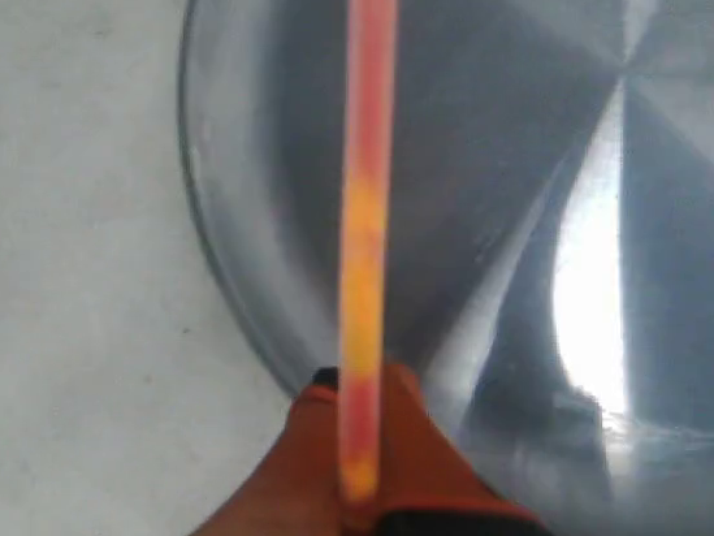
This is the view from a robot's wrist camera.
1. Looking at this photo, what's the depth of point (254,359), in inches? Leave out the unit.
7.8
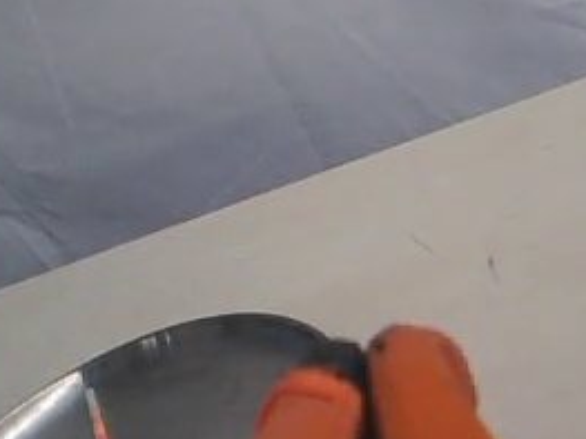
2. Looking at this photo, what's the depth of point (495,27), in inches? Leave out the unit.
31.5
